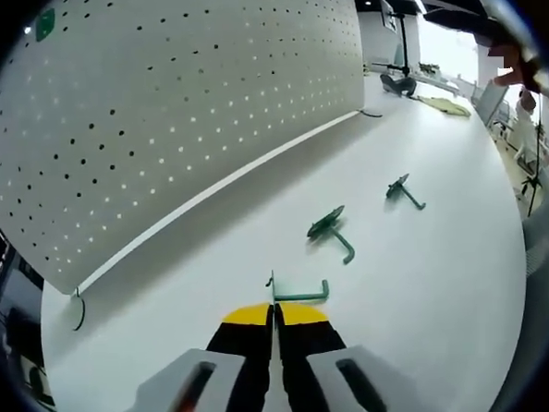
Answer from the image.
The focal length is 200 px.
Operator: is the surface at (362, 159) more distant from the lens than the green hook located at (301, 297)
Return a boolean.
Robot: True
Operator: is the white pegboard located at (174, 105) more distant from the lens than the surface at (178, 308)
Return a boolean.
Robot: True
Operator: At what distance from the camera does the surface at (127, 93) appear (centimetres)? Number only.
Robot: 12.5
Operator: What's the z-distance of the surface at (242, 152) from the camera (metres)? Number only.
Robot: 0.257
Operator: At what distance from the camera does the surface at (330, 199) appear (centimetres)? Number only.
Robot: 20.7
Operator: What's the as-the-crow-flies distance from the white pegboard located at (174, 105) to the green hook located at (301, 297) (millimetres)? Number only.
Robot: 218
